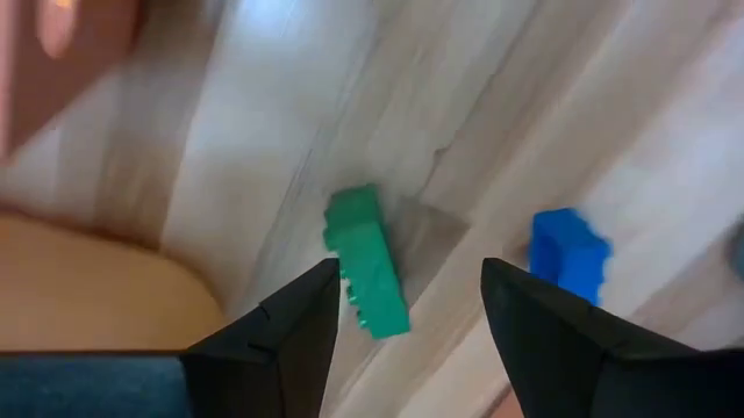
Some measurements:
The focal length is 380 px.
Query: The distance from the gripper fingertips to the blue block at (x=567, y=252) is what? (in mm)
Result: 83 mm.
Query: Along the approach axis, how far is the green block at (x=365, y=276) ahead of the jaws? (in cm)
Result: 4 cm.
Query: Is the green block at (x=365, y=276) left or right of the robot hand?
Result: Left.
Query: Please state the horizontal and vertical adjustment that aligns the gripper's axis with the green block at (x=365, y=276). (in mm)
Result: Left 14 mm, down 22 mm.
